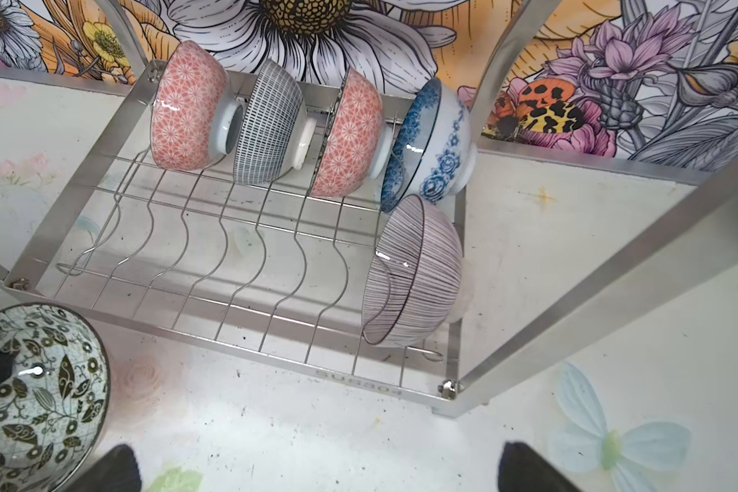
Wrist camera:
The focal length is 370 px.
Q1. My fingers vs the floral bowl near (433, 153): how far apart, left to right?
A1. right: 9.2 centimeters

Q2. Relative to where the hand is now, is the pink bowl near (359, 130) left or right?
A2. right

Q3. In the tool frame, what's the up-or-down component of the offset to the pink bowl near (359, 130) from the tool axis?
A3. up: 3.6 centimeters

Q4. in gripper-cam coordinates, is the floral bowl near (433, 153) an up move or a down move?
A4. up

